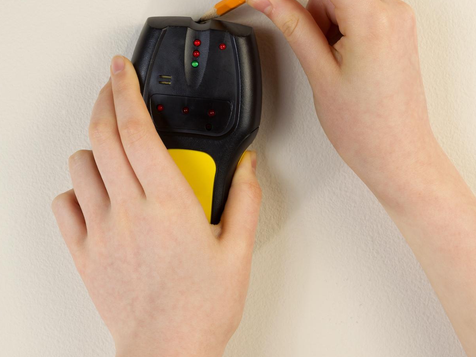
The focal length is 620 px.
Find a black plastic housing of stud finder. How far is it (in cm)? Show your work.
Pixel: (202, 98)
Opposite edges: (186, 16), (219, 220)
Size in pixels = sqrt((219 - 186)^2 + (220 - 16)^2) = 207 px
Physical size ≈ 12.3 cm
Depth = focal length * physical size / size in pixels = 620 * 12.3 / 207 = 36.8 cm
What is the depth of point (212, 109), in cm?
37.1
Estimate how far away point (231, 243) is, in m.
0.348
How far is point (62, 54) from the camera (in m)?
0.408
